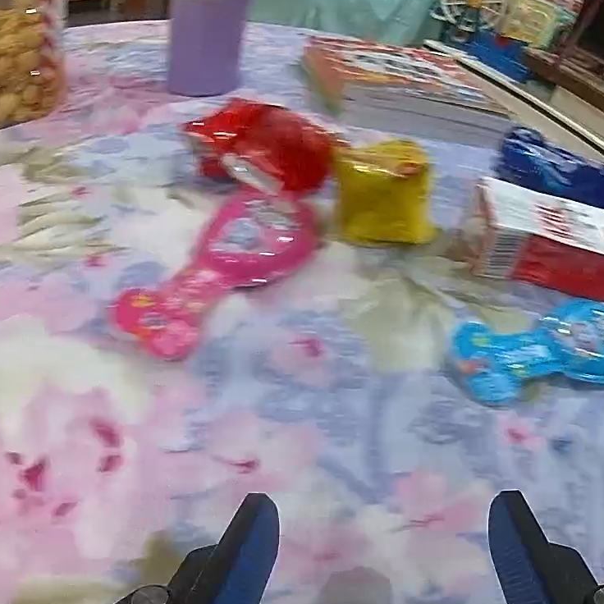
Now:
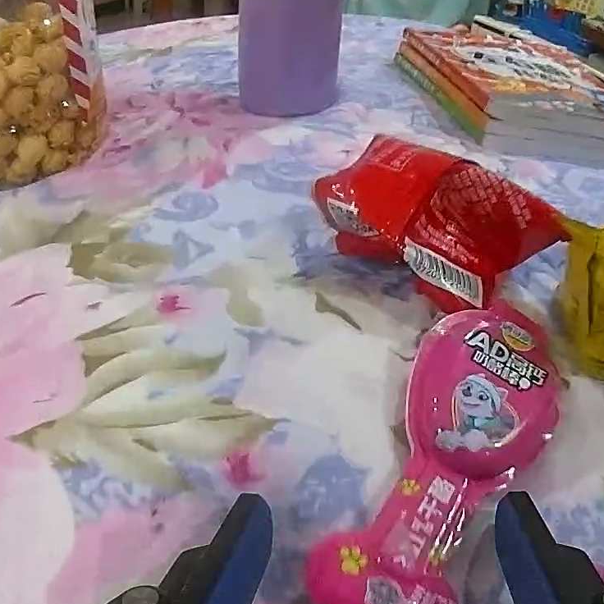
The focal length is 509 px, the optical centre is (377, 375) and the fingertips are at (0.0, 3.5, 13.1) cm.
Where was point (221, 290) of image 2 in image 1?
[112, 186]
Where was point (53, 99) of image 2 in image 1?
[27, 68]
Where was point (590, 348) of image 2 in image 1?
[355, 228]
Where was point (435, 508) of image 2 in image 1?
[198, 282]
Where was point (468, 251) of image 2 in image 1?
[275, 166]
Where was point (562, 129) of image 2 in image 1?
[403, 108]
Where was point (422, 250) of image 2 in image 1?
[238, 161]
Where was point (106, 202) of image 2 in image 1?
[52, 141]
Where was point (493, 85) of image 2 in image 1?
[356, 76]
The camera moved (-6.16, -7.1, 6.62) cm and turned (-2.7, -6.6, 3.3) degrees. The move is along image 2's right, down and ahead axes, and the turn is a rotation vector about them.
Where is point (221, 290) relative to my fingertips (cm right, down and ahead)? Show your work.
Same point in image 1: (112, 186)
Lens distortion: too large to triangulate
Depth ≈ 16.5 cm
Right of the camera ≈ -5.3 cm
Down from the camera ≈ -2.9 cm
Offset = (right, down, depth) - fingertips = (-5.3, -2.9, 16.5) - (0.0, 3.5, 13.1) = (-5.3, -6.4, 3.4) cm
Between the fingers? no
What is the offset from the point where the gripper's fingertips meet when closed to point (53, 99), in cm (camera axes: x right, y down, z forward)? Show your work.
Same point in image 1: (27, 68)
Lens distortion: too large to triangulate
Depth ≈ 19.1 cm
Right of the camera ≈ -16.5 cm
Down from the camera ≈ -14.1 cm
Offset = (right, down, depth) - fingertips = (-16.5, -14.1, 19.1) - (0.0, 3.5, 13.1) = (-16.5, -17.6, 6.0) cm
Between the fingers? no
